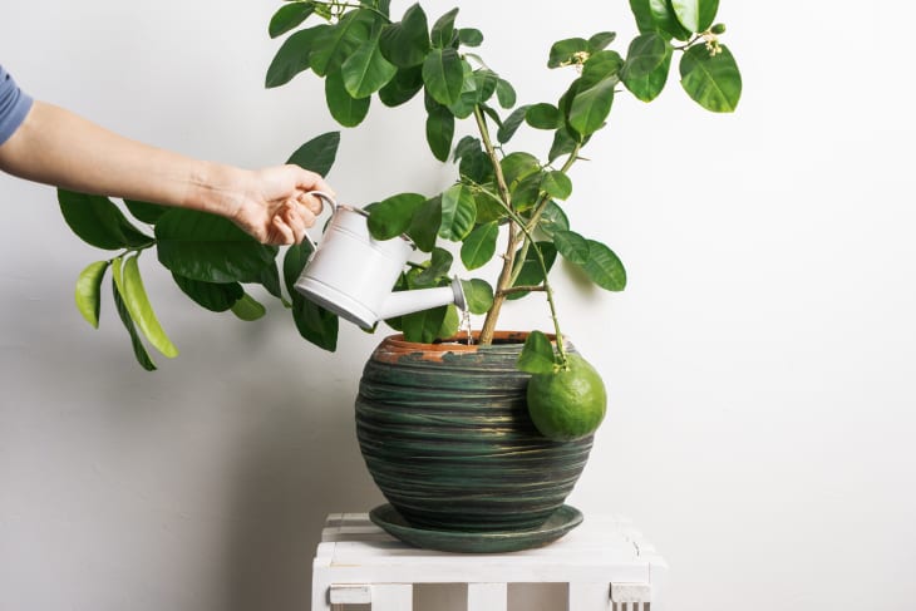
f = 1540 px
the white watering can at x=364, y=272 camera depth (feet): 5.3
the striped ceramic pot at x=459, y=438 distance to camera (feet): 5.3
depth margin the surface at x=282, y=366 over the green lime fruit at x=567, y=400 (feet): 1.5
